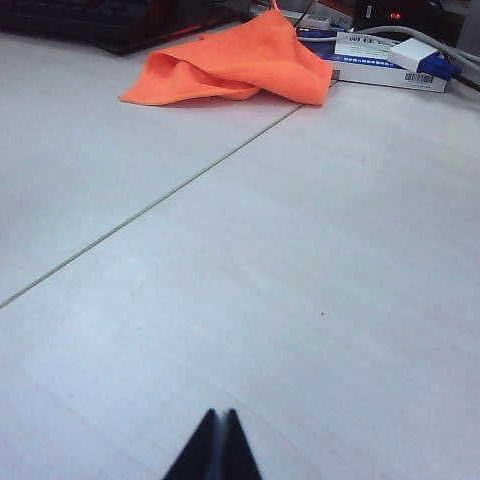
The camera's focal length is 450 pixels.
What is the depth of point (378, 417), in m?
0.244
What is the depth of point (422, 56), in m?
0.515
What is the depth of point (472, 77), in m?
0.515
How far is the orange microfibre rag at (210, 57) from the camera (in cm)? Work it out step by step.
Physical size ≈ 19.3 cm
Opposite edges: (148, 57), (318, 57)
Size in the image = 318 - 148 = 170 px
Depth = focal length · physical size / size in the image = 450 · 19.3 / 170 = 51.1 cm
